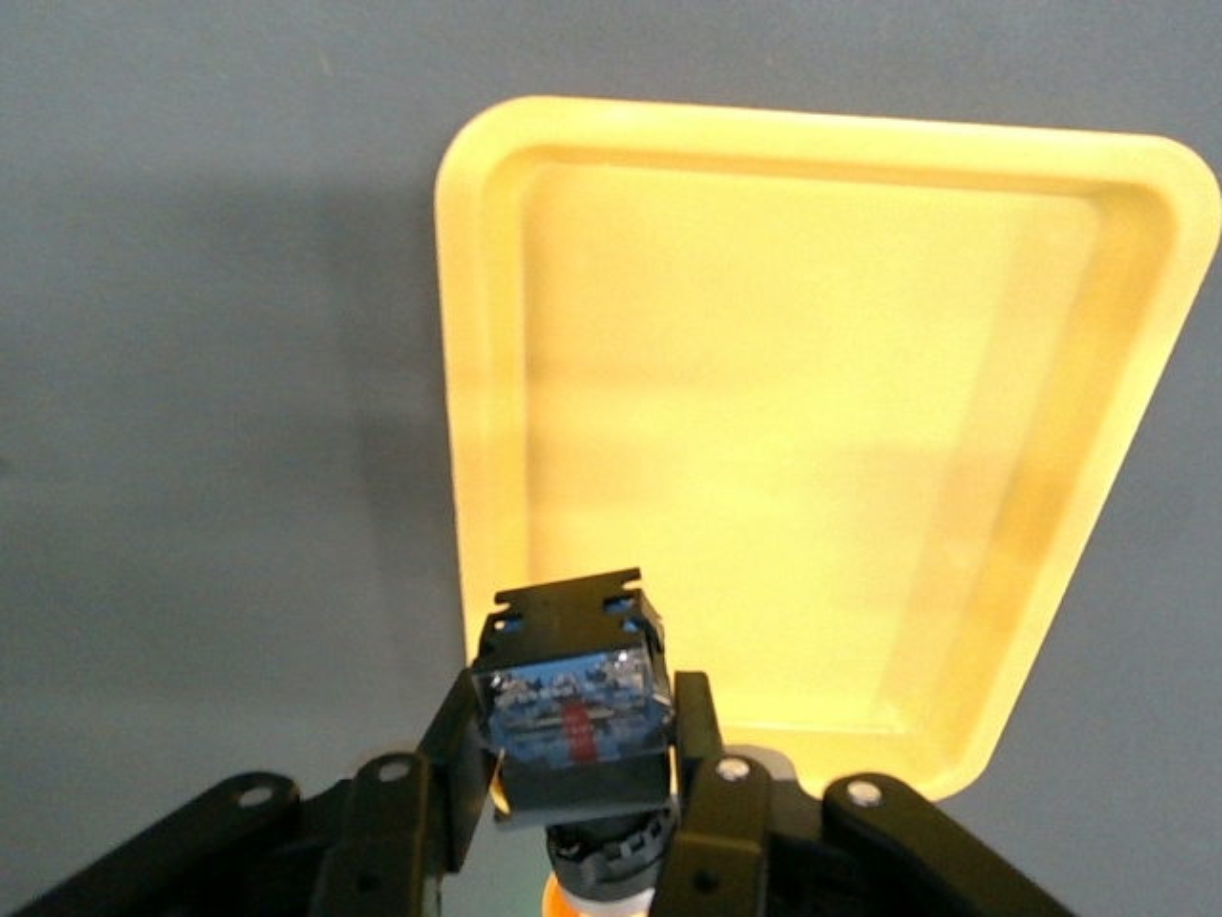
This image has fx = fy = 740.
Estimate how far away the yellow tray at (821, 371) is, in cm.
29.4
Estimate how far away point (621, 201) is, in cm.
27.1
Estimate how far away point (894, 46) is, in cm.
24.7
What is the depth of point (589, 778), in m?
0.142
